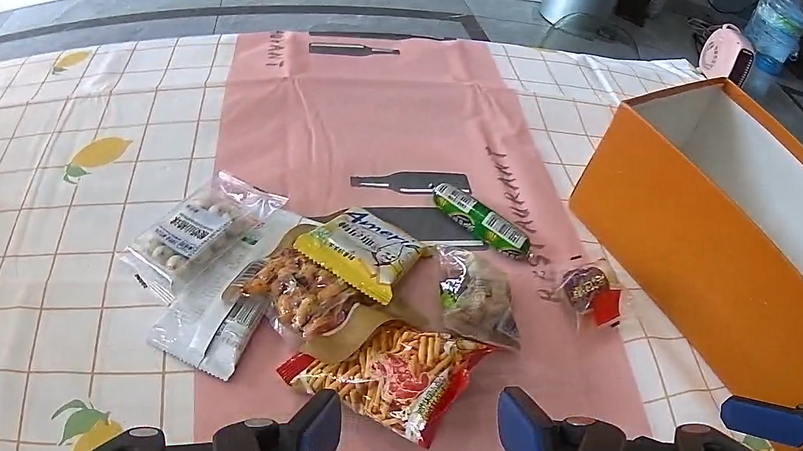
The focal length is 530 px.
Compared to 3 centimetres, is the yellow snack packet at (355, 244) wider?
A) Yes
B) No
A) Yes
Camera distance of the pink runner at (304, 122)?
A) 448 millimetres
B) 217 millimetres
A) 448 millimetres
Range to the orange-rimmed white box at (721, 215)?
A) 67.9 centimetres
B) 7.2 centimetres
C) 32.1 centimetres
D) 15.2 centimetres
C) 32.1 centimetres
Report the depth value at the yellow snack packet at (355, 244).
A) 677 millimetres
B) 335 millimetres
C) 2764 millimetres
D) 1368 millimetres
B) 335 millimetres
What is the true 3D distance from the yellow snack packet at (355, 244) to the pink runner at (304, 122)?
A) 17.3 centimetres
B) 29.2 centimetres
A) 17.3 centimetres
